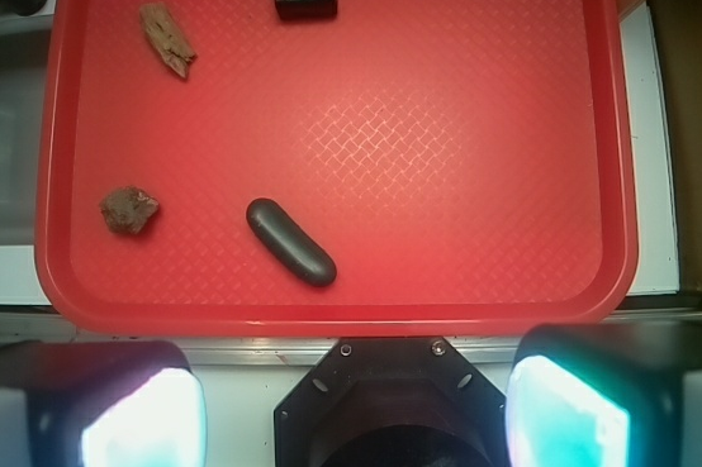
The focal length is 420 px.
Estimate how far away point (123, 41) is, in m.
0.311
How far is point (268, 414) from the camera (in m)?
0.290
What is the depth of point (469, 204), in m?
0.292
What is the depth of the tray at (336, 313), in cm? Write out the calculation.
Actual size ≈ 41.8 cm
Opposite edges: (43, 125), (627, 125)
Size in the image = 627 − 43 = 584 px
Depth = focal length × actual size / size in the image = 420 × 41.8 / 584 = 30.1 cm
